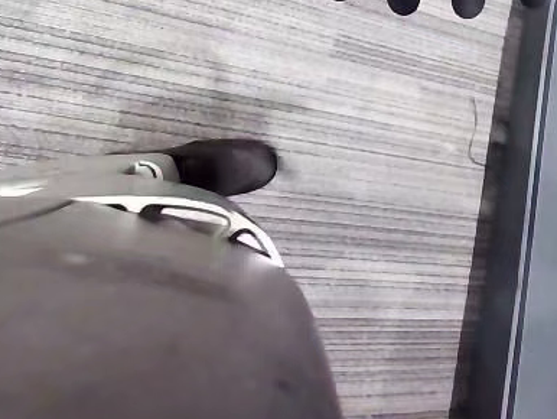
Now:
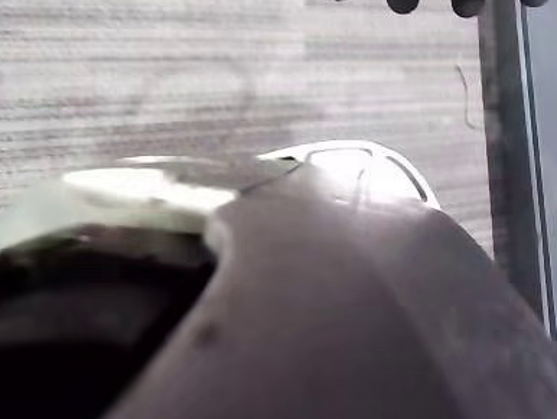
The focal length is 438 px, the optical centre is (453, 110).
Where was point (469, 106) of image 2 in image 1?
[475, 139]
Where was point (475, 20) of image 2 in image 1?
[500, 59]
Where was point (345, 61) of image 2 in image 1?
[368, 67]
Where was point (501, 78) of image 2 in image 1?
[513, 119]
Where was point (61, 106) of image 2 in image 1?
[87, 43]
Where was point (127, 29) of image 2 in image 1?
out of view
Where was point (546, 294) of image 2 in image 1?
[511, 344]
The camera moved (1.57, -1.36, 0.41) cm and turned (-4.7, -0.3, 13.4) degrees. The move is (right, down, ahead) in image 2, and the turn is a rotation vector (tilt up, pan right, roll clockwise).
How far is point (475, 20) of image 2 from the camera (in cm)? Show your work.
In image 1: (500, 59)
Lens distortion: small
With the camera's turn undone = (500, 59) rotated by (4.7, 0.3, -13.4) degrees = (485, 12)
Disparity in x = 485 - 475 = 10 px
Pixels from centre = 485 - 453 = 32 px
Depth = (focal length * move right - pixels from centre * move ahead) / disparity = (438 * 1.57 - 32 * 0.41) / 10 = (687.66 - 13.12) / 10 = 674.54 / 10 = 67.5 cm
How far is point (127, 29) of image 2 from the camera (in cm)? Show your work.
In image 1: out of view, so can't triangulate
Estimated depth ~ 50.4 cm
